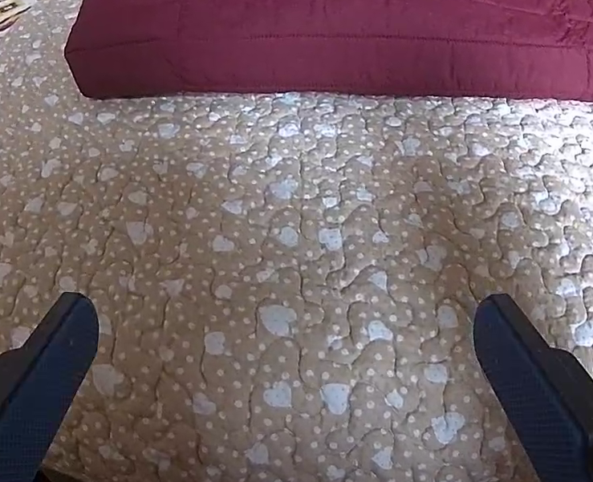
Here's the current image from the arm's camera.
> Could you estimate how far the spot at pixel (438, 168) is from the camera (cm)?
31.6cm
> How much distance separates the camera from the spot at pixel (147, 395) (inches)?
8.9in
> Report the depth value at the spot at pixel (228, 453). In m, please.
0.217m
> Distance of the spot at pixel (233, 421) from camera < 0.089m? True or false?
false
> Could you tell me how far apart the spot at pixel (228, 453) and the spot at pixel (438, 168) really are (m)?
0.218m
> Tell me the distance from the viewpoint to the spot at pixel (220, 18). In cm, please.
31.8cm
